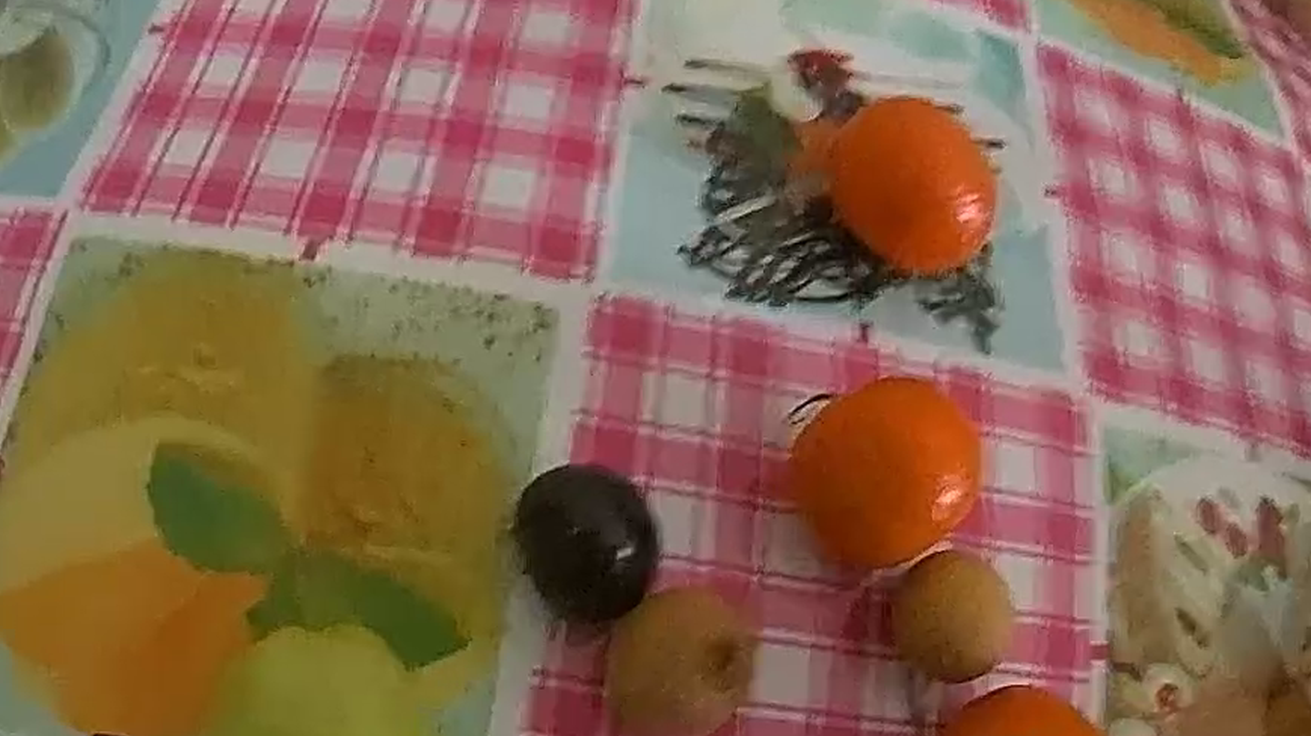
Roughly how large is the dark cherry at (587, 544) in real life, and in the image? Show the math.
True size ≈ 2.8 cm
Edge pixels: (562, 467), (613, 620)
Apparent size = √((613 - 562)² + (620 - 467)²) = 161 px
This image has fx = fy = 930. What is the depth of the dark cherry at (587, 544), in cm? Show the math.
Distance = focal length · true size / apparent size = 930 · 2.8 / 161 = 16.2 cm
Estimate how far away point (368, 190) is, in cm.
19.8
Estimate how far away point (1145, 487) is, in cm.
18.9
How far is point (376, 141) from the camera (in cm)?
20.3
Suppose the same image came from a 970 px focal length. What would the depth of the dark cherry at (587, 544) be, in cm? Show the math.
Distance = focal length · true size / apparent size = 970 · 2.8 / 161 = 16.9 cm
